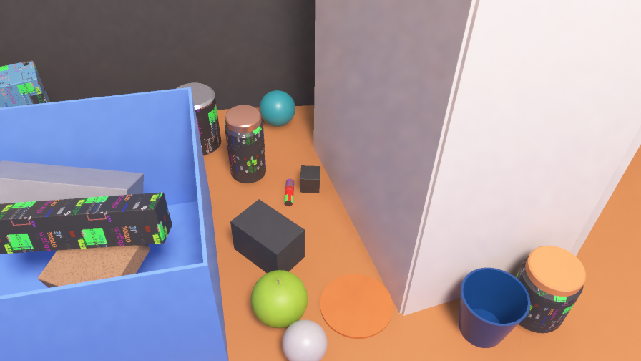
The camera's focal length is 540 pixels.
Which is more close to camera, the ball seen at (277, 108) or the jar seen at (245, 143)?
the jar
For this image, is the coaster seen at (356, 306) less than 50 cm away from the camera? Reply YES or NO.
NO
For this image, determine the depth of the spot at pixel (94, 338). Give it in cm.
around 57.1 cm
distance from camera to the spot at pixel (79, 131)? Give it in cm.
around 73.9 cm
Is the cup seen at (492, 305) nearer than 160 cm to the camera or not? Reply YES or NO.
YES
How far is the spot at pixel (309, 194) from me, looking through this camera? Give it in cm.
around 90.1 cm
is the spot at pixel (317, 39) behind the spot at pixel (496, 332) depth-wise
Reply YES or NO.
YES
